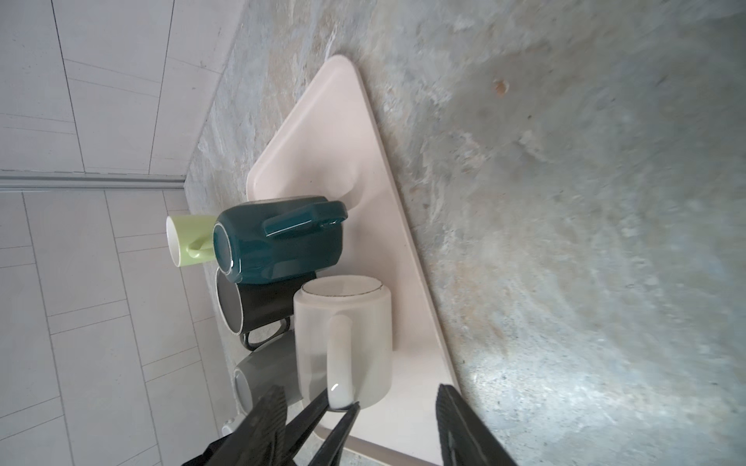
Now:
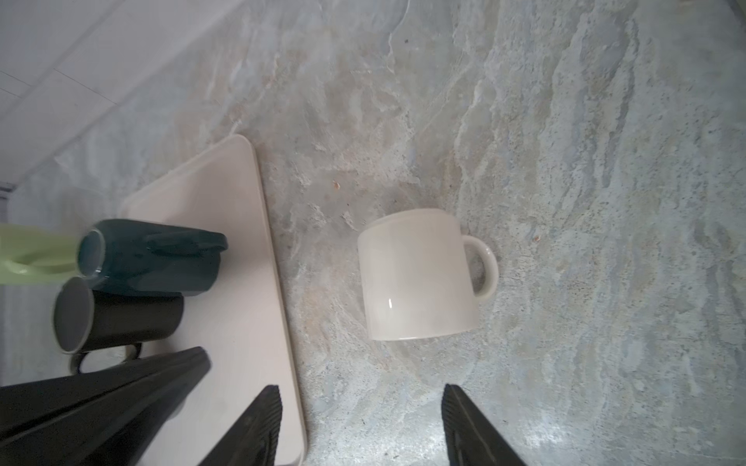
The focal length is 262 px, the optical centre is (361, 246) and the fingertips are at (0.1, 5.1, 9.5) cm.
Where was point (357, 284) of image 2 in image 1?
[558, 258]
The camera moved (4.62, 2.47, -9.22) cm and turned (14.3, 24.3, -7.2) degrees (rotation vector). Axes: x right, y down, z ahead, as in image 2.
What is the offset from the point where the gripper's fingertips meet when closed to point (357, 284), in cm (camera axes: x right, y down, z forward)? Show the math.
Match in image 1: (558, 258)
Lens distortion: small
Corrected for the turn = (558, 258) rotated by (-14.3, -24.3, 7.2) degrees = (419, 333)
Shift in x = 419 - 357 = 62 px
Pixels from centre = 419 - 361 = 58 px
Depth = (focal length * move right - pixels from centre * move ahead) / shift = (262 * 4.62 - 58 * (-9.22)) / 62 = (1210.44 - (-534.76)) / 62 = 1745.2 / 62 = 28.1 cm
Right of the camera: about -0.4 cm
Down from the camera: about 3.7 cm
From the fingertips = (right, down, depth) - fingertips = (-0.4, 3.7, 28.1) - (0.1, 5.1, 9.5) = (-0.5, -1.4, 18.6) cm
Is that point where the fingertips would close? no
